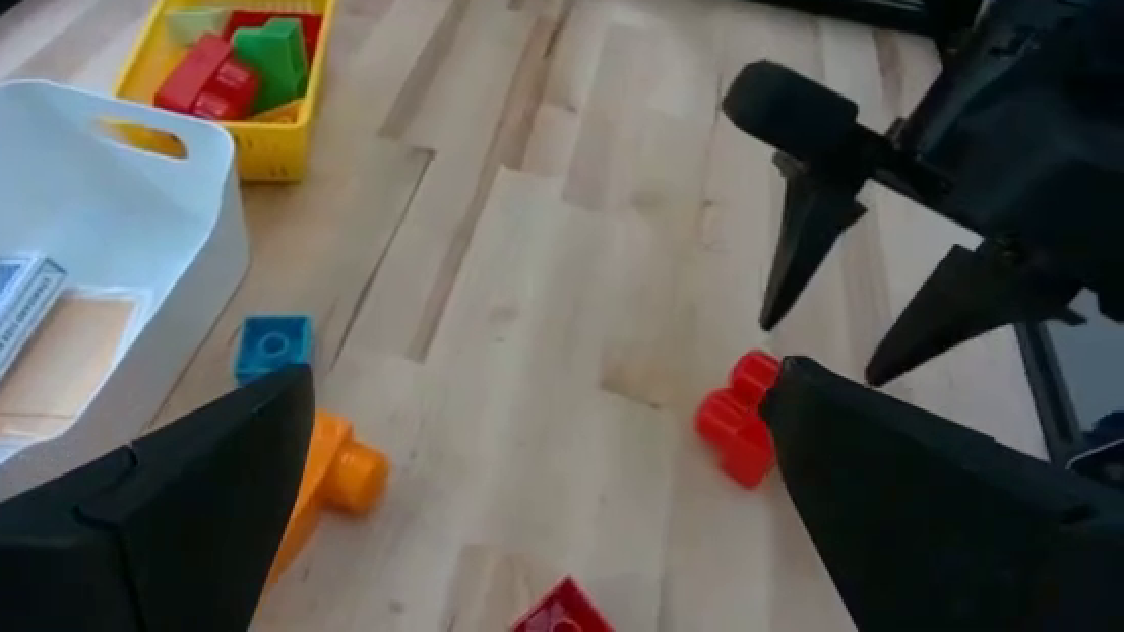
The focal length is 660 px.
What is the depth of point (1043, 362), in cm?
36.2
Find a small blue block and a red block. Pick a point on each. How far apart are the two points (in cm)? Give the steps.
Small blue block: pixel (277, 340), depth ≈ 31.9 cm
Red block: pixel (728, 421), depth ≈ 30.3 cm
Offset across the image ≈ 21.6 cm
Depth offset = 31.9 − 30.3 = 1.6 cm
Distance = √(offset across the image² + depth offset²) = √(21.6² + 1.6²) = 21.7 cm
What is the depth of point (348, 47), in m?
0.50
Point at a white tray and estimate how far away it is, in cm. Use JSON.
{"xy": [15, 183], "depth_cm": 35.1}
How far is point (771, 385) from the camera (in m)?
0.32
